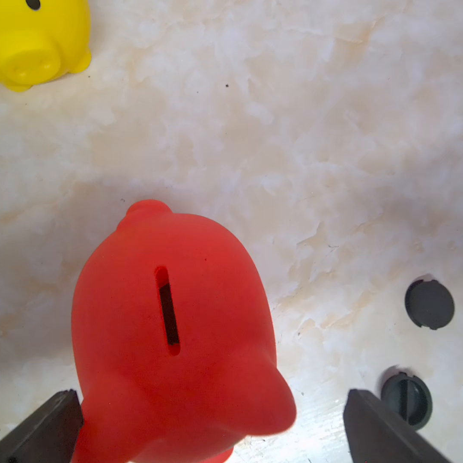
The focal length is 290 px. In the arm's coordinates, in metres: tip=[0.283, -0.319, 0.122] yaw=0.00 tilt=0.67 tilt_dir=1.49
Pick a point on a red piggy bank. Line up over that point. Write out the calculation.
Red piggy bank: at (173, 338)
Going straight down, the gripper lands at: (209, 407)
Error right in the image ≈ -0.013 m
Error up in the image ≈ 0.021 m
Image right, in the arm's axes = (cos(yaw), sin(yaw)) = (cos(0.00), sin(0.00)) = (1.000, 0.000)
Image up, in the arm's axes = (-sin(yaw), cos(yaw)) = (0.000, 1.000)
Move = error right × image right + error up × image up = -0.013 × (1.000, 0.000) + 0.021 × (0.000, 1.000) = (-0.013, 0.021) m
New position = tip + move = (0.283, -0.319) + (-0.013, 0.021) = (0.270, -0.298) m
Distance to move = √((-0.013)² + 0.021²) = 0.025 m
Lined up before the move (within 0.02 m)? 0.025 ≥ 0.02, so no
